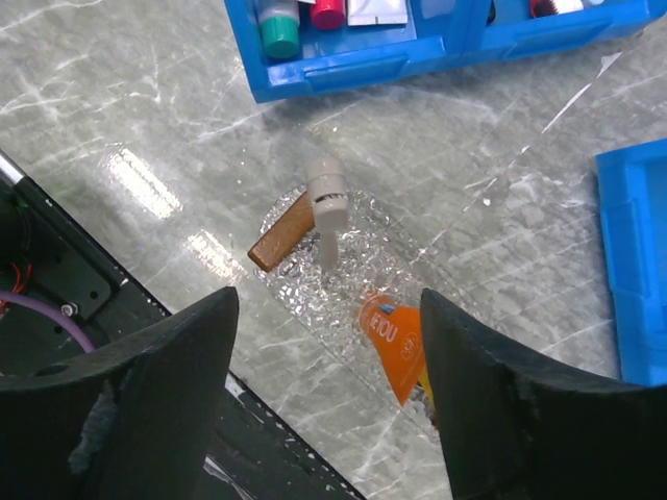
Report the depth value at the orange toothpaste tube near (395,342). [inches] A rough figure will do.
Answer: approx. 8 inches
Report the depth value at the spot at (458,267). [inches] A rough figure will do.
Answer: approx. 14 inches
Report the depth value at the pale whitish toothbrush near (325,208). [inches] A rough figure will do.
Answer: approx. 6 inches
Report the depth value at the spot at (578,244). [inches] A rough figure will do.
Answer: approx. 14 inches
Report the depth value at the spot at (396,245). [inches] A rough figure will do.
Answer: approx. 14 inches
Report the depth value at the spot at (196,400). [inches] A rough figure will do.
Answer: approx. 4 inches
